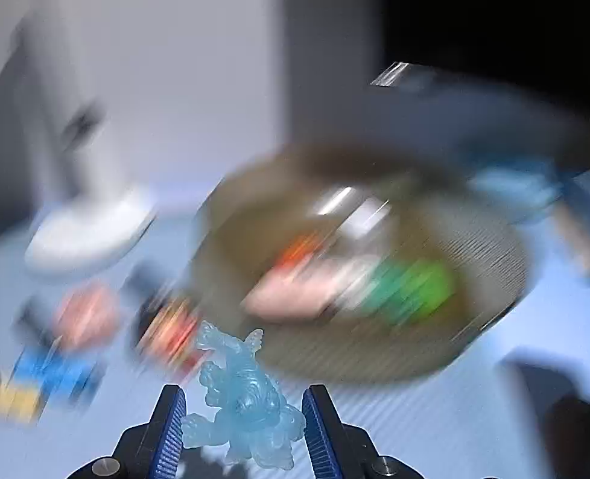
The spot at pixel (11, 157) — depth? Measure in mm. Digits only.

433

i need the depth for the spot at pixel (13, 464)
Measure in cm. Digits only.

16.9

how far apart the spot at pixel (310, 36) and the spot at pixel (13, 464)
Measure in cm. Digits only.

51.7

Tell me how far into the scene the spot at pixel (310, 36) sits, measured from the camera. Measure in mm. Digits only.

408

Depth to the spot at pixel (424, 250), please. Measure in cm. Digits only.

36.2

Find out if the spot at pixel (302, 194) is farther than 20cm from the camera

yes

